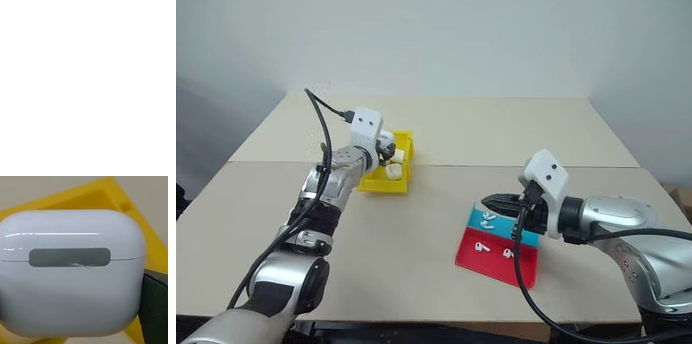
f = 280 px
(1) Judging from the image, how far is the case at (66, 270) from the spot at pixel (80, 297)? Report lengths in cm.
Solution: About 1 cm, straight-line.
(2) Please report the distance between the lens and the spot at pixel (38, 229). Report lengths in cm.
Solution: Roughly 8 cm from the viewpoint.
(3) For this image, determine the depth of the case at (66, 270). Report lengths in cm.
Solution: Maybe 8 cm.
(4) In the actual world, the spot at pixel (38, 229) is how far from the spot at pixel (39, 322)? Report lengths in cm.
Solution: Best guess: 3 cm.
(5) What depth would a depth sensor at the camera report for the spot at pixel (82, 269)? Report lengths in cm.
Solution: Around 8 cm.
